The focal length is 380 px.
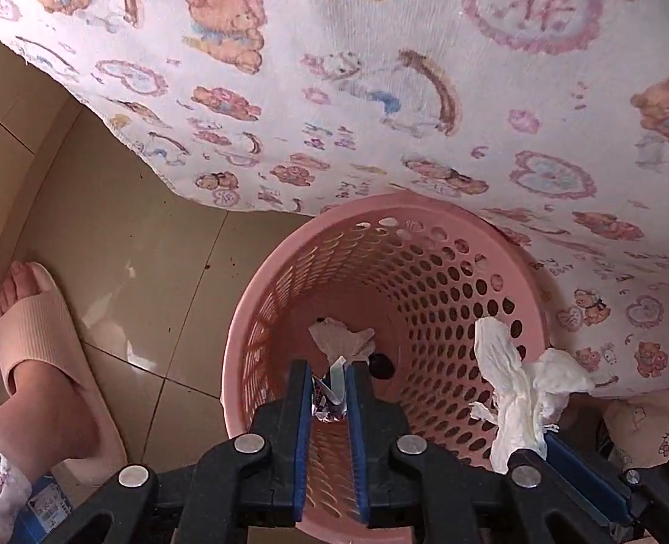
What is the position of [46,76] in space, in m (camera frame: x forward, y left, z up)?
(0.269, 0.304, 0.210)

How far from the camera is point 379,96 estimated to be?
10.1cm

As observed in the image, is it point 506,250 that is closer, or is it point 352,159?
point 352,159

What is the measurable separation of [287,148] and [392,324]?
31.0cm

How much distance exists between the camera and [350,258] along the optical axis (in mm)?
343

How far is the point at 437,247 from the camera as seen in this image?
0.30 meters

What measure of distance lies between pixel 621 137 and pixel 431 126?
0.06 metres

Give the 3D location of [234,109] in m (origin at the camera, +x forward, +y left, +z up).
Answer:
(0.146, 0.042, 0.070)

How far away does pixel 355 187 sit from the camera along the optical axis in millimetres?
255

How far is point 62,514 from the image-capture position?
29.8cm

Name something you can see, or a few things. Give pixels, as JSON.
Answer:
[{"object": "small foil wrapper", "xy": [327, 396]}]

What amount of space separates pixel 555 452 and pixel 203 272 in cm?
38.6

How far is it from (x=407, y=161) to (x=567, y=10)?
4.23 inches

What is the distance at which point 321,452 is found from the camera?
0.33 metres

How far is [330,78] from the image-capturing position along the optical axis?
99 mm

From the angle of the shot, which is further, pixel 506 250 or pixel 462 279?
pixel 462 279

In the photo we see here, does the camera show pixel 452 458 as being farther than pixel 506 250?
No

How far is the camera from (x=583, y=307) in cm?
26.5
